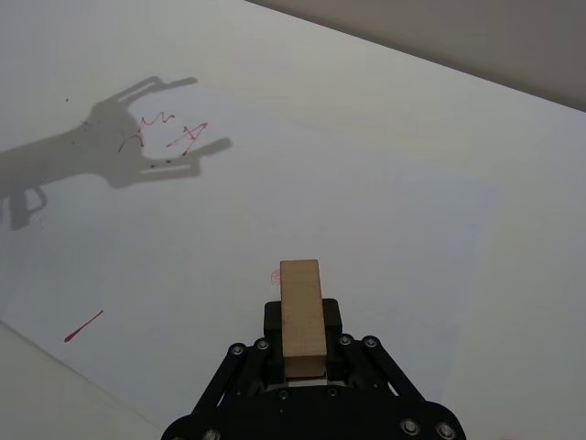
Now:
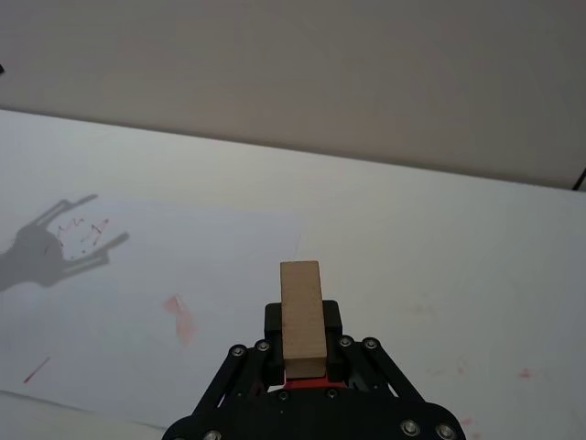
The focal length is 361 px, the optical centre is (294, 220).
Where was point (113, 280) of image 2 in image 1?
[203, 202]
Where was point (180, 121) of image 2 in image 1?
[319, 2]
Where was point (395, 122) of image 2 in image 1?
out of view
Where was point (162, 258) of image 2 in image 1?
[273, 187]
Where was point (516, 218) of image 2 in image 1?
out of view
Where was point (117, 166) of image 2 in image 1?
[228, 46]
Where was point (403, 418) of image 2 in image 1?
on the gripper
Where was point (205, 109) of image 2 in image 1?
out of view
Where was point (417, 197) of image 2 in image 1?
out of view
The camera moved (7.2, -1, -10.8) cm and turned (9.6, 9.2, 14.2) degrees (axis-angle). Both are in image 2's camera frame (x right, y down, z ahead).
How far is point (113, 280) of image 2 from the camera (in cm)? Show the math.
In image 1: (203, 202)
Lens distortion: small
Without the rotation = (203, 202) rotated by (-9.6, -9.2, -14.2) degrees = (143, 295)
Disparity in x = 143 - 113 = 30 px
Pixels from centre = 143 - 294 = -151 px
Depth = (focal length * move right - pixels from centre * move ahead) / disparity = (361 * 7.2 - (-151) * (-10.8)) / 30 = (2599.2 - 1630.8) / 30 = 968.4 / 30 = 32.3 cm
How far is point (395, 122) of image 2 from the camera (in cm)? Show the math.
In image 1: out of view, so can't triangulate
Estimated depth ~ 39.4 cm
